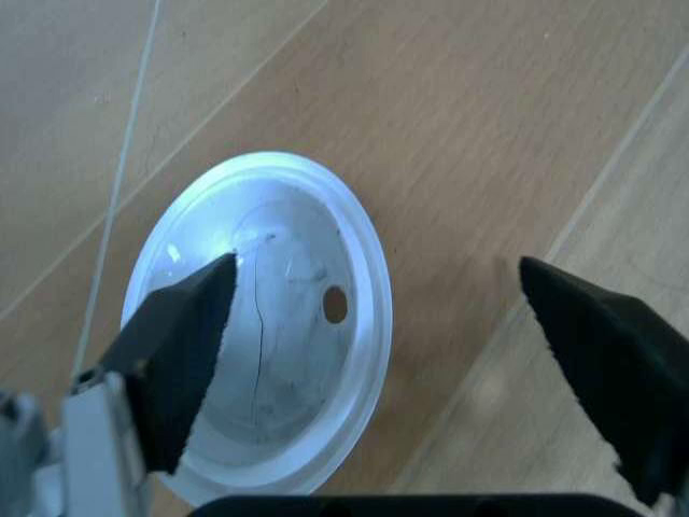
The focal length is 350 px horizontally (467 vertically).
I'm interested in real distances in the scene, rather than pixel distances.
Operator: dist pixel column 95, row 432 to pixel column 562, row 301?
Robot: 11.6 cm
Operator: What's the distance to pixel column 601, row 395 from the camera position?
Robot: Around 8.6 cm.
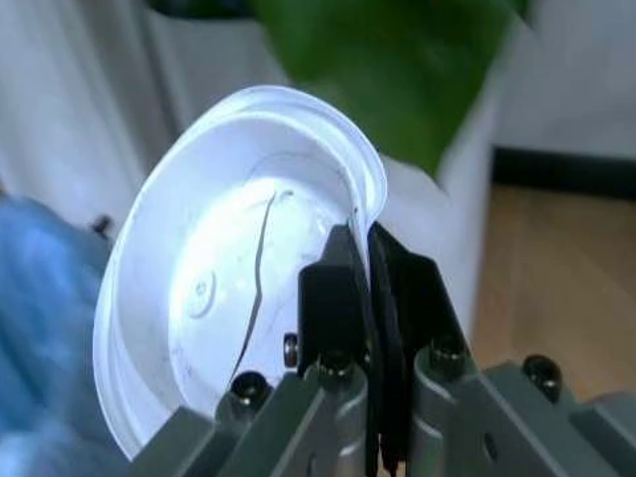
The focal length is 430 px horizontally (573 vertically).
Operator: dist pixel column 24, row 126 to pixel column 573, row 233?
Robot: 92.7 cm
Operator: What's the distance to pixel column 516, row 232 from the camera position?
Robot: Around 81.6 cm.
